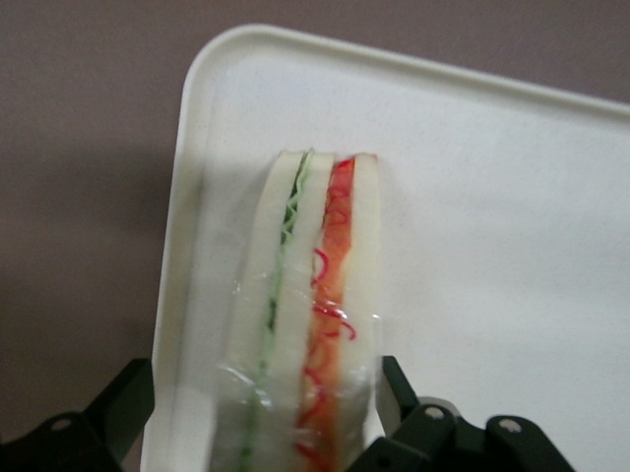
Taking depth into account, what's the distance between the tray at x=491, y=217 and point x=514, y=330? Close to 6.3 cm.
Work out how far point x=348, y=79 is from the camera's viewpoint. The depth is 17.8 cm.
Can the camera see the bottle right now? nope
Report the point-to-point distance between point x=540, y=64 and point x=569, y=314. 12.6 cm
